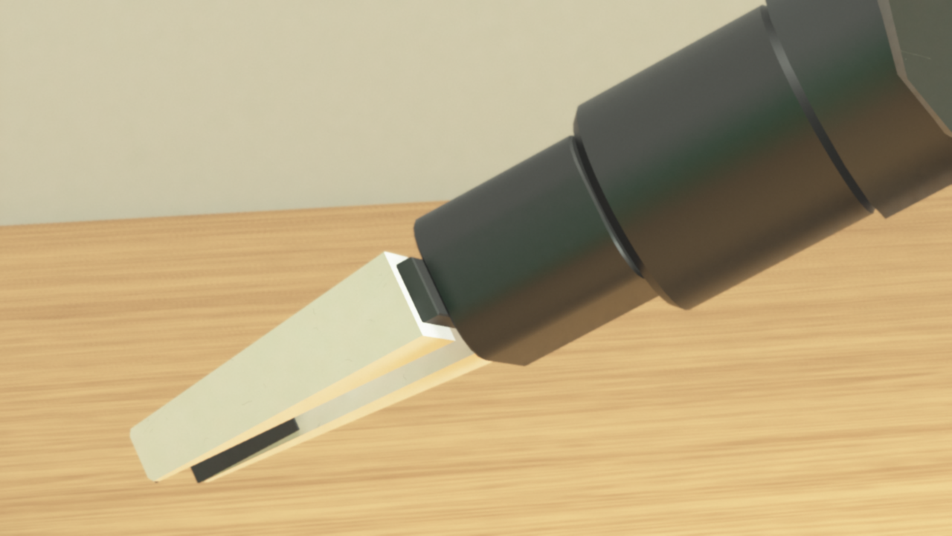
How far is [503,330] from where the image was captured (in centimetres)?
85.8

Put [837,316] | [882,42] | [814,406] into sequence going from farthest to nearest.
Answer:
1. [837,316]
2. [814,406]
3. [882,42]

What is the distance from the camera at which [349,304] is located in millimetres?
859

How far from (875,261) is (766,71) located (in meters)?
2.54

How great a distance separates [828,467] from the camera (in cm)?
214.1

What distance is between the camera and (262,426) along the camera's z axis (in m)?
0.88

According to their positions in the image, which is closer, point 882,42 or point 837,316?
point 882,42

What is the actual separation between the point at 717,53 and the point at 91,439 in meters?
1.58

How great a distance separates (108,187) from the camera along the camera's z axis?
4159 mm

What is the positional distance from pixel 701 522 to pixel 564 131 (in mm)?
2357

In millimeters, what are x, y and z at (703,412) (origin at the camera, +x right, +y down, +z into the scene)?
(186, 118, 2390)

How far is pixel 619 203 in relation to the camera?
845 mm

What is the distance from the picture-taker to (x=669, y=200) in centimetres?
84.1

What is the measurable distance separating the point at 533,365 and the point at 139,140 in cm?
160.5

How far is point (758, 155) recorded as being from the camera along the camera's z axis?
835mm

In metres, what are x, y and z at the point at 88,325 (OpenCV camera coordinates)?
(-0.405, 0.060, 3.054)

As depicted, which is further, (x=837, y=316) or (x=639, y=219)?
(x=837, y=316)

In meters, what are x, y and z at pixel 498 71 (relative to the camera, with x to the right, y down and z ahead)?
(0.033, -0.287, 4.259)

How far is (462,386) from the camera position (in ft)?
8.43

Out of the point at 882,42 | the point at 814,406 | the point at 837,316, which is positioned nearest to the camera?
the point at 882,42

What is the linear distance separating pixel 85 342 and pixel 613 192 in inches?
84.04

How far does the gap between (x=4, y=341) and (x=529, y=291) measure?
2.17 metres
